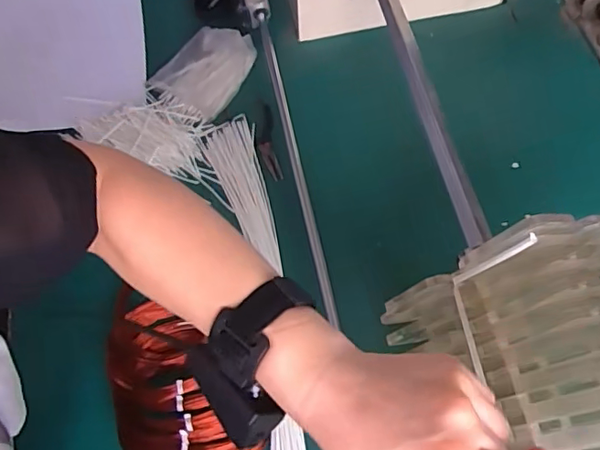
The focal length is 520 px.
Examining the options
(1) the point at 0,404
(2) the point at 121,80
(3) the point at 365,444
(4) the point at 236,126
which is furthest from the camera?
(2) the point at 121,80

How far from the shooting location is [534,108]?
72.2 centimetres

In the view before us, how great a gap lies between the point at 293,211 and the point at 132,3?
20.22 inches

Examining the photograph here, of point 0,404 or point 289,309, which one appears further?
point 0,404

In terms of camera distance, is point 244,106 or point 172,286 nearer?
point 172,286

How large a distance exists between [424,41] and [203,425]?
1.970 feet

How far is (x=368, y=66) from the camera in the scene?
73.8cm

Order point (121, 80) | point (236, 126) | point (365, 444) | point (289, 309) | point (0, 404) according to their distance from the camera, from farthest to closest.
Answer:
point (121, 80) > point (236, 126) > point (0, 404) > point (289, 309) > point (365, 444)

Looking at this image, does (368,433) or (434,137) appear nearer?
(368,433)

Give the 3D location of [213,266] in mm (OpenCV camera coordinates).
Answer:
(-51, 24, 309)

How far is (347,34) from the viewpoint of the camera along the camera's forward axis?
0.773 metres

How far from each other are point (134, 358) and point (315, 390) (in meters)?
0.346

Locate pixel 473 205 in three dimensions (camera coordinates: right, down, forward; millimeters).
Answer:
(154, -18, 467)

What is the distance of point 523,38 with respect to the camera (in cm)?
76.2

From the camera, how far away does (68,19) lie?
902 millimetres

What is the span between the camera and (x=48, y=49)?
916mm

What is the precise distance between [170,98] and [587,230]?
54.0 cm

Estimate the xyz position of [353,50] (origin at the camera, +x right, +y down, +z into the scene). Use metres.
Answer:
(0.077, -0.249, 0.751)

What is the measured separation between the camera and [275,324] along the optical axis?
11.35 inches

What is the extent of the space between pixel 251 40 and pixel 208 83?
0.088 metres

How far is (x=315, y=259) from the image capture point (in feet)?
2.179

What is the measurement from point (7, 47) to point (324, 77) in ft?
1.823

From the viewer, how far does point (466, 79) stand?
0.752 m
